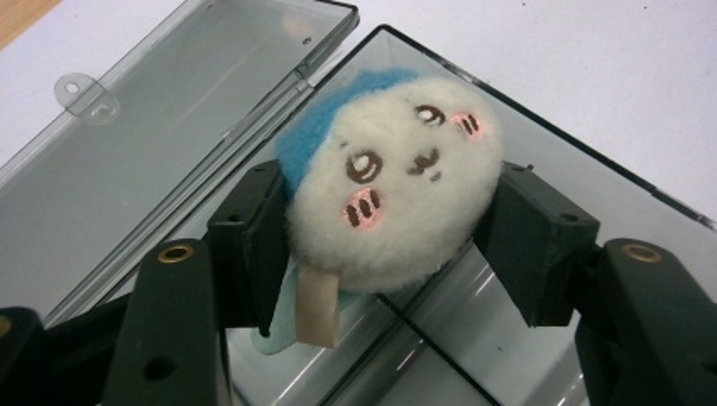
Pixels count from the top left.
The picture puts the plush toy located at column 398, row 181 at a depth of 3 inches.
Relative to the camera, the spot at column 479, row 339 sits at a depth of 5 inches.
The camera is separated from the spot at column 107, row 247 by 6 inches.
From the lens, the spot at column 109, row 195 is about 6 inches away.
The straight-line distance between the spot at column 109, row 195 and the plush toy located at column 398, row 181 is 6 inches.
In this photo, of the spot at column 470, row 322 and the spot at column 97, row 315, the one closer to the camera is the spot at column 97, row 315.
